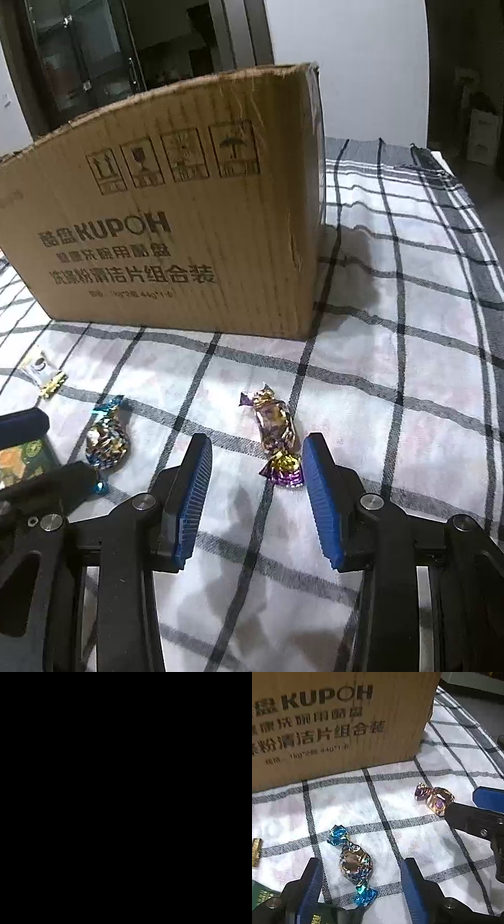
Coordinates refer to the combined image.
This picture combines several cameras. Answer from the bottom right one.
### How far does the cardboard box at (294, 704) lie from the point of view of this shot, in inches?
5.0 in

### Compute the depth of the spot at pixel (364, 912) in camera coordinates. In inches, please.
5.3 in

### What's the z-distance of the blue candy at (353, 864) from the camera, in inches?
5.6 in

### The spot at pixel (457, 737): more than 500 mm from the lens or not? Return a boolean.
false

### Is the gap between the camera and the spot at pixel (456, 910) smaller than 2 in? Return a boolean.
false

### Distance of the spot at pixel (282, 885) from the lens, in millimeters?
136 mm

